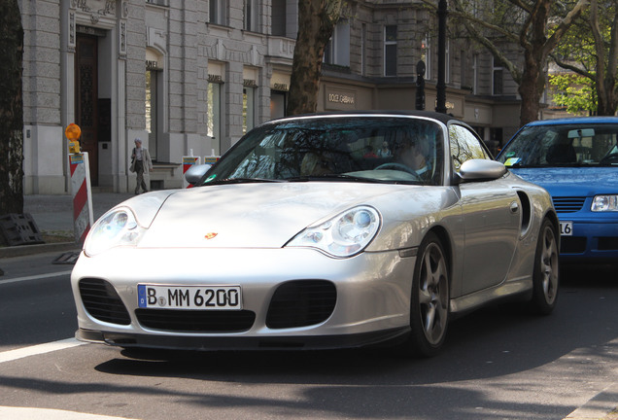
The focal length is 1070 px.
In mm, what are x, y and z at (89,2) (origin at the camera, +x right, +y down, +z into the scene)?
(-5929, -5613, 28828)

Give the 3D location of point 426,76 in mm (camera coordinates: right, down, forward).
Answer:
(5715, -6521, 52000)

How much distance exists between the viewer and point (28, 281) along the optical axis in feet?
34.1

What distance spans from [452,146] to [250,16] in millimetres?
32512

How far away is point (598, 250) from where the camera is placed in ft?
31.2

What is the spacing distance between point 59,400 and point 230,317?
0.88 m

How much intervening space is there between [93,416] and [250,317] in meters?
0.96

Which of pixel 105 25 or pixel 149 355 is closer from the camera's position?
pixel 149 355

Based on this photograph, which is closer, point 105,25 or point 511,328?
point 511,328

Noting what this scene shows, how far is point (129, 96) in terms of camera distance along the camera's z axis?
30.6m

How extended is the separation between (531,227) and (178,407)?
352cm

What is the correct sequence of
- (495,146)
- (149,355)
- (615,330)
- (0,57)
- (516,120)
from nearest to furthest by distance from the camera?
1. (149,355)
2. (615,330)
3. (0,57)
4. (495,146)
5. (516,120)

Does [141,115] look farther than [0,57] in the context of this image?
Yes

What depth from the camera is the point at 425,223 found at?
5672mm

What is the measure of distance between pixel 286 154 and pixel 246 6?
3243 centimetres

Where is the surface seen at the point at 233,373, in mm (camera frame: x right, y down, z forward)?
(-383, 833, 5422)

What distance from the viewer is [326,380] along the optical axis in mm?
5238

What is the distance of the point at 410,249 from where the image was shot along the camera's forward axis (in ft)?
17.9

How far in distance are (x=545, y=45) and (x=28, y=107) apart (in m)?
14.6

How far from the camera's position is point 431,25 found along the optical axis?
43.4 meters

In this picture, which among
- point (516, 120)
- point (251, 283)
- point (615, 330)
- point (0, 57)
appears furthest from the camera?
point (516, 120)

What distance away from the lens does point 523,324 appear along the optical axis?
7391mm

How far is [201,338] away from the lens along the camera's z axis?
5148 millimetres
